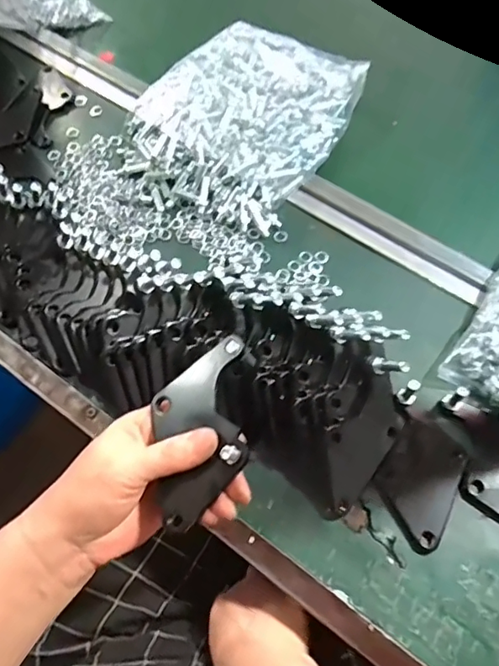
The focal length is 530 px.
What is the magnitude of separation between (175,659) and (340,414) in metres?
0.218

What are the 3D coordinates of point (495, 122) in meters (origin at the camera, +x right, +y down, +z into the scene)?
(0.293, -0.251, 0.632)

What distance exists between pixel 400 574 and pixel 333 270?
10.20 inches

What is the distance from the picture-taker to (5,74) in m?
0.614

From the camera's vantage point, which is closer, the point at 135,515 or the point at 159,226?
the point at 135,515

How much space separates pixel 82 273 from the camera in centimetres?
46.4

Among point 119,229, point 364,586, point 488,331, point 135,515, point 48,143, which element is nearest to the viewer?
point 135,515

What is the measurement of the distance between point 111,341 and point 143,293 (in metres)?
0.047

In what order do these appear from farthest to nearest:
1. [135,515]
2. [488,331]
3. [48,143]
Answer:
[48,143] → [488,331] → [135,515]

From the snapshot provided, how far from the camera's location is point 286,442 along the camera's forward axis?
1.336 ft

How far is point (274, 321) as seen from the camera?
43.0 cm

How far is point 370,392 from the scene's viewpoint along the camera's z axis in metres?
0.408

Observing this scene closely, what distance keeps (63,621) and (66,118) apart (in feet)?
1.617

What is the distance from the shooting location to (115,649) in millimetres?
413

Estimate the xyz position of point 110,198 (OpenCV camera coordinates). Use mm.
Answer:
(-137, -133, 523)

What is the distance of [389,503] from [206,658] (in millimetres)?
179

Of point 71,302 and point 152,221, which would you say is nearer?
point 71,302

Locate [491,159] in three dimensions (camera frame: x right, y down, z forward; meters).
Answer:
(0.290, -0.208, 0.635)

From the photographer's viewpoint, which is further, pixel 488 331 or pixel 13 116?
pixel 13 116

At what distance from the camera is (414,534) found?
39.1 cm

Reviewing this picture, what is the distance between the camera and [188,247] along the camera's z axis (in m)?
0.507

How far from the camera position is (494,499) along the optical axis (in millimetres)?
395

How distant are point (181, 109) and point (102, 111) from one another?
0.348 ft
